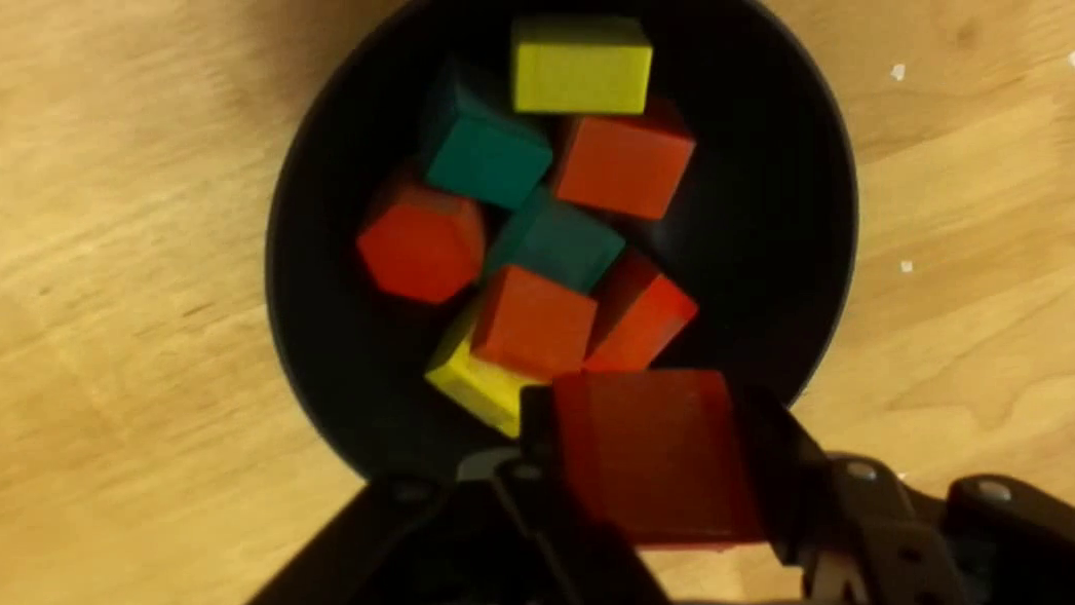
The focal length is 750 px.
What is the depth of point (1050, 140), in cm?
29.3
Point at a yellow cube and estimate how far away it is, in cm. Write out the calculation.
Position in the image: (581, 54)
Opposite edges: (512, 64), (650, 64)
Size in pixels = 650 - 512 = 138 px
True size: about 3.7 cm
Depth = focal length * true size / size in pixels = 750 * 3.7 / 138 = 20.1 cm
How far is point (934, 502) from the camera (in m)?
0.128
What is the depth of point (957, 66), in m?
0.273
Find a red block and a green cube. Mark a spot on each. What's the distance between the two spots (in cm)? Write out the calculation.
Red block: at (535, 316), depth: about 23.1 cm
Green cube: at (485, 150), depth: about 21.5 cm
Offset in the image plane: about 4.9 cm
Depth offset = 23.1 - 21.5 = 1.6 cm
Straight-line distance = sqrt(offset in the image plane^2 + depth offset^2) = sqrt(4.9^2 + 1.6^2) = 5.2 cm
